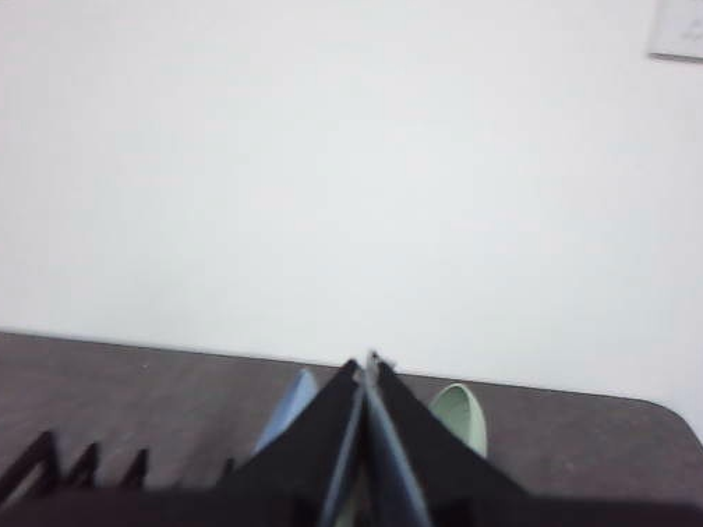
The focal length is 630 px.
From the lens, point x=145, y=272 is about 90.2cm away.
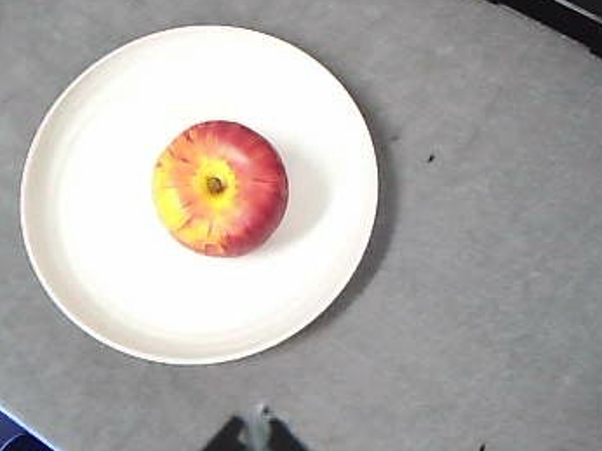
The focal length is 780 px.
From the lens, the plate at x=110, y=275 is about 43.6cm away.
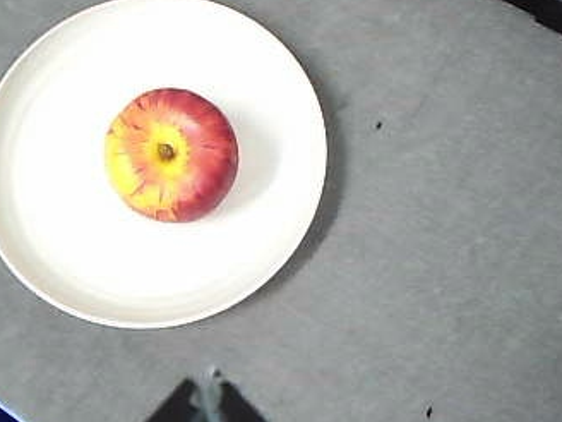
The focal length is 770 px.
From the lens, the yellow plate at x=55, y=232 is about 43.3cm away.
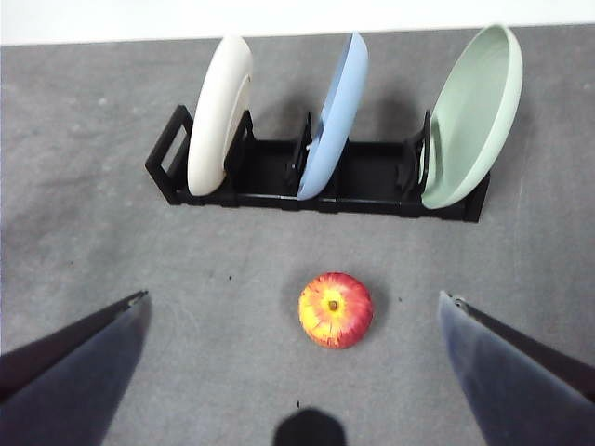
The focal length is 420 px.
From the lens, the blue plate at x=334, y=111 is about 39.6cm away.
